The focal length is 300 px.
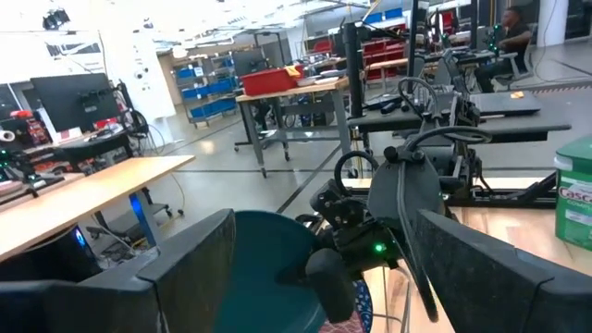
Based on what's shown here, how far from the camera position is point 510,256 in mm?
69

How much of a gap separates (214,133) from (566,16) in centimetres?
593.0

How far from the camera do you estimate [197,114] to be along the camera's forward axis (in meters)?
5.493

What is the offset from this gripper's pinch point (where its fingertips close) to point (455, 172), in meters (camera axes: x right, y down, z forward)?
(0.162, -0.016, 0.218)

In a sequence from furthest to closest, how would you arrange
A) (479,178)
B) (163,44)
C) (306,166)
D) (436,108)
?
(163,44) → (306,166) → (479,178) → (436,108)

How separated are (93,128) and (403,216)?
3.018m

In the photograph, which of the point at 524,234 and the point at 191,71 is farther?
the point at 191,71

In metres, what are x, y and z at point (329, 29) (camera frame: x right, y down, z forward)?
(0.548, -2.477, 5.274)

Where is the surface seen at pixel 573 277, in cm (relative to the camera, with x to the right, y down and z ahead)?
(5.6, 2.2, 6.0)

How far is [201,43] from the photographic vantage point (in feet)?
17.091

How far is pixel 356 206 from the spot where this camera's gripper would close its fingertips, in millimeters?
230

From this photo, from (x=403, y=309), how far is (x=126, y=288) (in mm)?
576

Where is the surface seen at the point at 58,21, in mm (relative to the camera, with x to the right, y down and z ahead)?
(-3199, -1968, 3952)

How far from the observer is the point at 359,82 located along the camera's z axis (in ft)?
4.232

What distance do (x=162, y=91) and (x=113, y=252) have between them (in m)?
3.505

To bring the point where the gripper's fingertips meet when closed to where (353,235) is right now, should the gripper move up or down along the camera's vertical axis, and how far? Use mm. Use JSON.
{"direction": "down", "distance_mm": 54}

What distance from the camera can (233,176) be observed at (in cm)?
378.1

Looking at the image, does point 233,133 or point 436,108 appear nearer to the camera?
point 436,108

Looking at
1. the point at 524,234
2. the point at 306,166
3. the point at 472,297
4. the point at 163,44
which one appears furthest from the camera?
the point at 163,44

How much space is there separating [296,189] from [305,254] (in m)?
2.751

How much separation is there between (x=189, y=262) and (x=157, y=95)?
574.1 centimetres

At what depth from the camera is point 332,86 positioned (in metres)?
2.617

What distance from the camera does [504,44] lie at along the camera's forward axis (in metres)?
4.059

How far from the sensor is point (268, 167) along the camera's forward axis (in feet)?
12.482

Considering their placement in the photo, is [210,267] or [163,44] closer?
[210,267]

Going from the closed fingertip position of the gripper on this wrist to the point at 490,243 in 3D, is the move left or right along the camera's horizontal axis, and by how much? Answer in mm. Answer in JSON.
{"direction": "right", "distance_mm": 40}

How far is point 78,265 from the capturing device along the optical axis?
6.785ft
